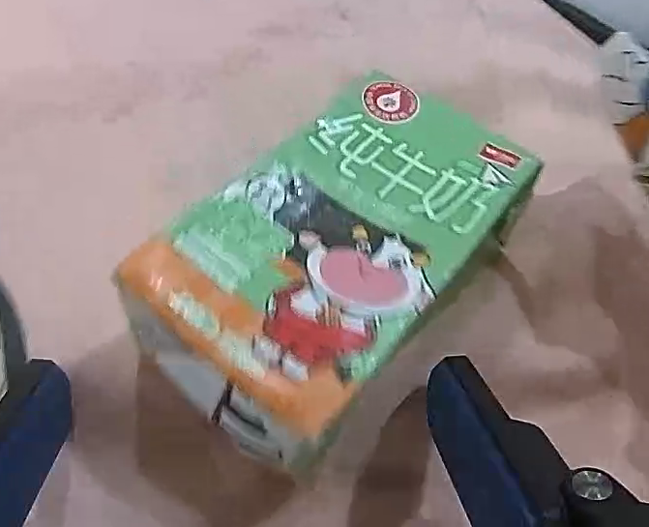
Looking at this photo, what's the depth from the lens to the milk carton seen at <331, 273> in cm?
10.5 centimeters
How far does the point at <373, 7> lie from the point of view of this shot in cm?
20.4 centimeters
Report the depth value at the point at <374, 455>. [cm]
12.2 centimeters
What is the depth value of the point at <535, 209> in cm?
16.4 centimeters
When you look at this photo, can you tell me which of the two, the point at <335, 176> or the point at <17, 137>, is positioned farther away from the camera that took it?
The point at <17, 137>
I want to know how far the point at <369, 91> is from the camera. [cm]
13.2 centimeters
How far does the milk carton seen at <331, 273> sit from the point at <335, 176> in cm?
2.2 centimeters
